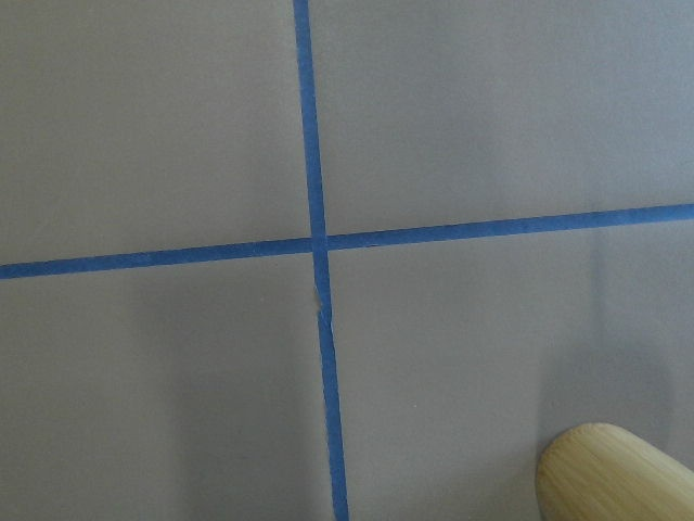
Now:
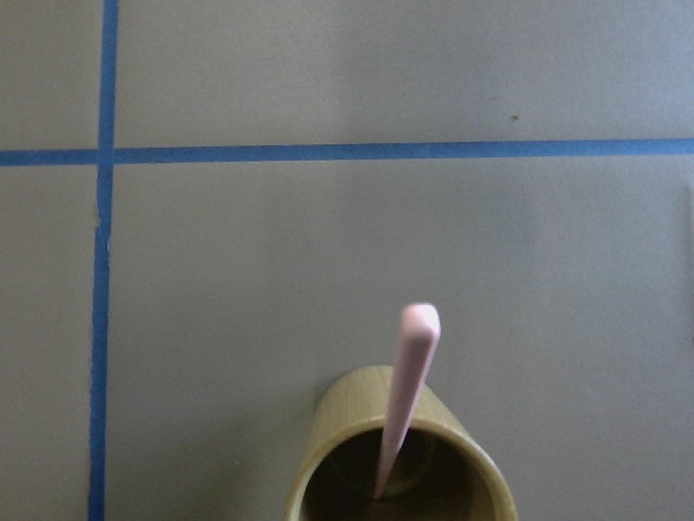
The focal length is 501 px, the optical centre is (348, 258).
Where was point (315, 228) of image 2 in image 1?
[521, 297]
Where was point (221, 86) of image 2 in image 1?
[421, 169]
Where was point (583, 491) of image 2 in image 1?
out of view
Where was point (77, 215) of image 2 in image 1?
[300, 301]
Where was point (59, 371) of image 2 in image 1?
[298, 445]
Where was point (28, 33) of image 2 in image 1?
[234, 131]
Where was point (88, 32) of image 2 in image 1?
[290, 126]
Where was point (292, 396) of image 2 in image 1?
[514, 454]
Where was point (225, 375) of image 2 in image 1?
[450, 439]
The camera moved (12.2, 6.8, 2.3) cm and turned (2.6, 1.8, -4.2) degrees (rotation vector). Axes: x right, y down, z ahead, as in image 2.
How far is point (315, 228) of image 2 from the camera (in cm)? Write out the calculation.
Same point in image 1: (521, 297)
Lens distortion: small
Corrected for the turn = (521, 297) rotated by (-2.6, -1.8, 4.2) degrees = (500, 331)
Shift in x = 500 - 315 = 185 px
Pixels from centre = 500 - 348 = 152 px
Depth = (focal length * move right - pixels from centre * move ahead) / shift = (501 * 12.2 - 152 * 2.3) / 185 = (6112.2 - 349.6) / 185 = 5762.6 / 185 = 31.1 cm
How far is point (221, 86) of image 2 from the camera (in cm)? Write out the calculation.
Same point in image 1: (421, 169)
Lens distortion: small
Corrected for the turn = (421, 169) rotated by (-2.6, -1.8, 4.2) degrees = (410, 198)
Shift in x = 410 - 221 = 189 px
Pixels from centre = 410 - 348 = 62 px
Depth = (focal length * move right - pixels from centre * move ahead) / shift = (501 * 12.2 - 62 * 2.3) / 189 = (6112.2 - 142.6) / 189 = 5969.6 / 189 = 31.6 cm
